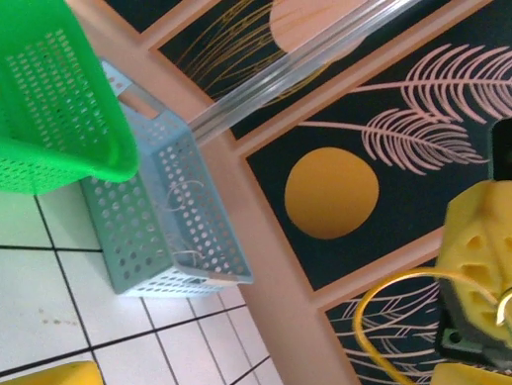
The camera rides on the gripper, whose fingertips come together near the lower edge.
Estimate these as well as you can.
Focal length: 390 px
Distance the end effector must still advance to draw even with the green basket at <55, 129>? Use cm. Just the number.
33.8

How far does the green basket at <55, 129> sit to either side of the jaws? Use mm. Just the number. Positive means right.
-212

